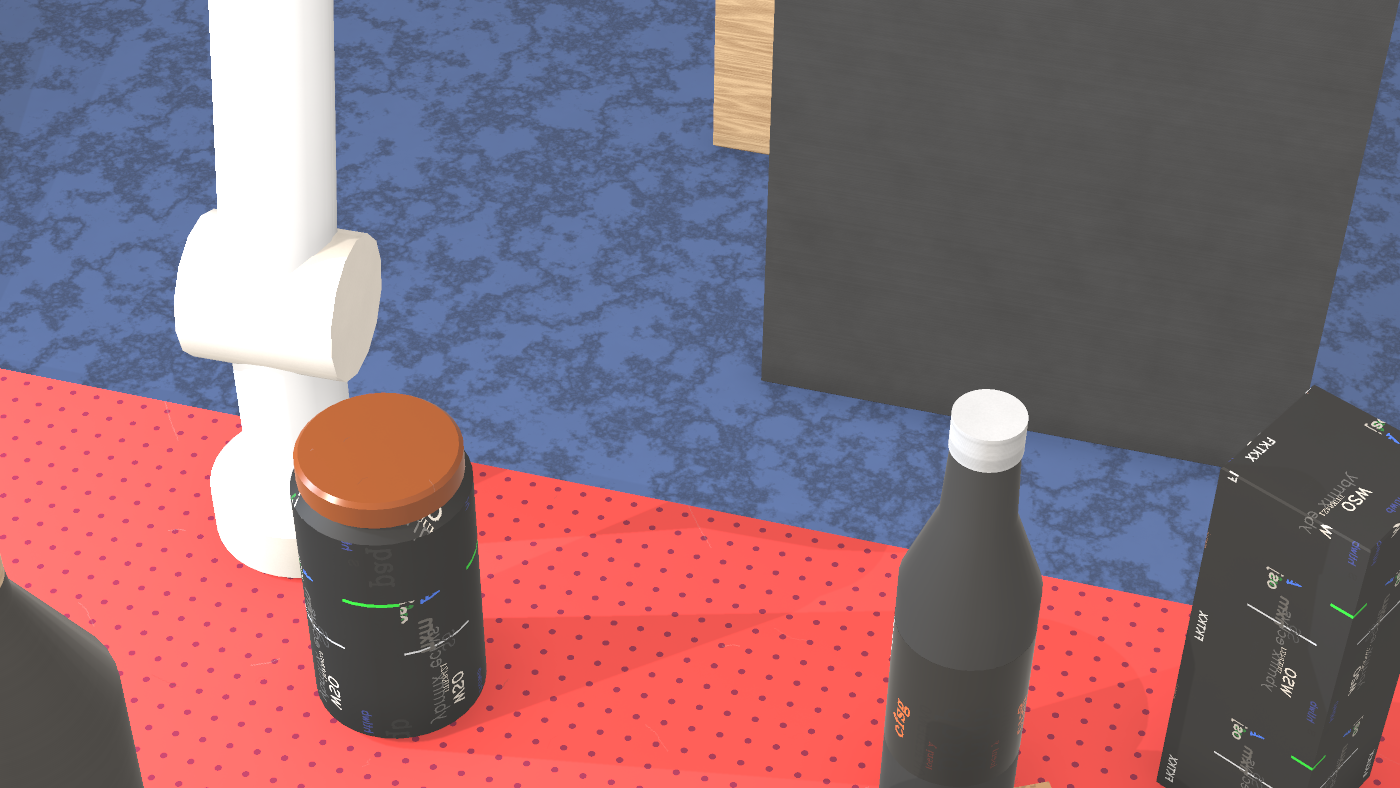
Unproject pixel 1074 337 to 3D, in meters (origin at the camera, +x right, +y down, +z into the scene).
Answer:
(0.370, -0.056, 2.505)

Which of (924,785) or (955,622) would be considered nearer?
(955,622)

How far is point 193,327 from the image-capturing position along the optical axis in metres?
1.149

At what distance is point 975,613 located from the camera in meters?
1.026

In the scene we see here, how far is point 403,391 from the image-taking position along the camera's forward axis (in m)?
2.642

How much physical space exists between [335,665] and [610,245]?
171.7 centimetres

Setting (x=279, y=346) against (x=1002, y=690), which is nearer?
(x=1002, y=690)

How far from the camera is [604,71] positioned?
10.085 ft

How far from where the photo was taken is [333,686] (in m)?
1.147

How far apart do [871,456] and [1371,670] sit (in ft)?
4.972

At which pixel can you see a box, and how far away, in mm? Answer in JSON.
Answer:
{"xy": [1294, 609], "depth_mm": 1028}

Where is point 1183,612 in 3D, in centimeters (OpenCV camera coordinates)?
(23.4, 10.6, 122.7)

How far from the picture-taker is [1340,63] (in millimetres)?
2224

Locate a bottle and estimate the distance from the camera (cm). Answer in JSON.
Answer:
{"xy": [966, 614], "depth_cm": 102.6}

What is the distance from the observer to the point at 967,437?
0.981 meters

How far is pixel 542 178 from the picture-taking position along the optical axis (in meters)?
2.915

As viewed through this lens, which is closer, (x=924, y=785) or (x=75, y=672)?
(x=75, y=672)

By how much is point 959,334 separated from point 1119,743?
1395mm

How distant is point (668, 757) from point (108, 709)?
351 mm
